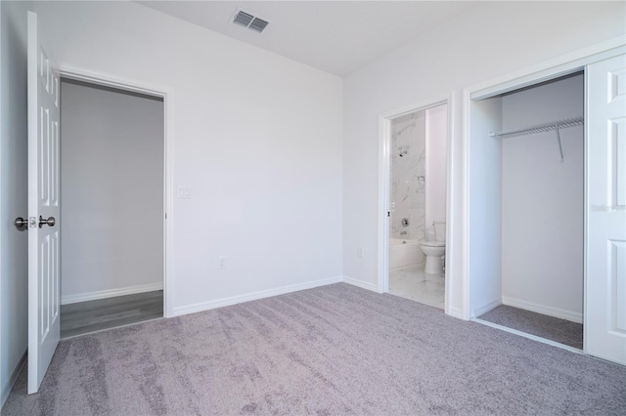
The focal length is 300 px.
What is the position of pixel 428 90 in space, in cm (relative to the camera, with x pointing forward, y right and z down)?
(292, 115, -117)

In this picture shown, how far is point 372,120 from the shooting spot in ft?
11.7

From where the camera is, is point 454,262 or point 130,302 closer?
point 454,262

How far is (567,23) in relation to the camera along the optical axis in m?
2.05

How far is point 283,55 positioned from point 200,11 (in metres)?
1.02

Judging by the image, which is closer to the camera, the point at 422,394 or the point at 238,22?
the point at 422,394

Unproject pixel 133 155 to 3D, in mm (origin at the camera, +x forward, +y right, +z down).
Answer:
(3609, -2192, -639)

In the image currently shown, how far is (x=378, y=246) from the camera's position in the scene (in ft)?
11.3

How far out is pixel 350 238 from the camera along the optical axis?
3865 mm

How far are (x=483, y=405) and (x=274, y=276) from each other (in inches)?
90.3

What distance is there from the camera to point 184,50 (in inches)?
109

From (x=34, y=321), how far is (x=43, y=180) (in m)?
0.84

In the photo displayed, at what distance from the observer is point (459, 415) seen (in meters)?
1.42

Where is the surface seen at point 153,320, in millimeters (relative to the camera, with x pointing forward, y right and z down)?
(2605, -1410, 996)

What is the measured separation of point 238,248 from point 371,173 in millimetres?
1773

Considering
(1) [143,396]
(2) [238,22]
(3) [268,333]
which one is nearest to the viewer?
(1) [143,396]

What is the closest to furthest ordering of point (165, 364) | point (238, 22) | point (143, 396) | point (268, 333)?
1. point (143, 396)
2. point (165, 364)
3. point (268, 333)
4. point (238, 22)

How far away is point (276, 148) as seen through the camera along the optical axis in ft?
11.1

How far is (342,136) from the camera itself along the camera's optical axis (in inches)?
157

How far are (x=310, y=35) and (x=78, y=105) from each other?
266 cm

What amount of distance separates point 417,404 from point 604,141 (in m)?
2.01

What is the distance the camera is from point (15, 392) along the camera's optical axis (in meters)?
1.60

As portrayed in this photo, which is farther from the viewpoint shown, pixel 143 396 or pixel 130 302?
pixel 130 302
